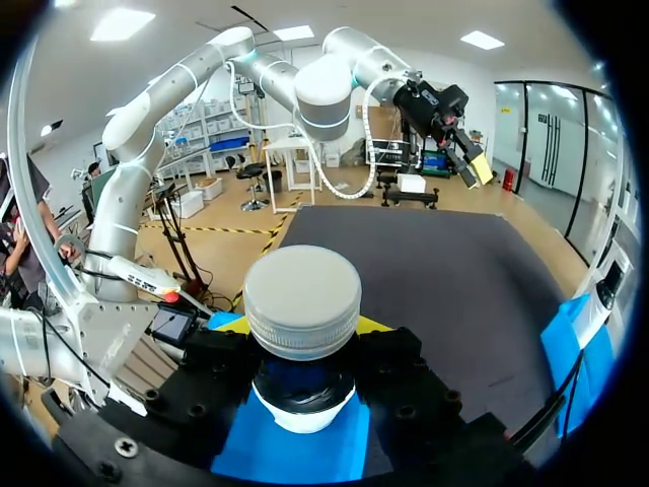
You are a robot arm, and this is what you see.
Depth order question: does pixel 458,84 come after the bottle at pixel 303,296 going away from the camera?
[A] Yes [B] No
[A] Yes
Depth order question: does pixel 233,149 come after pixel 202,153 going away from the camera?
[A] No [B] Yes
[B] Yes
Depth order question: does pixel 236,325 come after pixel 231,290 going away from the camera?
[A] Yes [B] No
[B] No
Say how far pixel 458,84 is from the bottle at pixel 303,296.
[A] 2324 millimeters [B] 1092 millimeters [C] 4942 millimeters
[C] 4942 millimeters
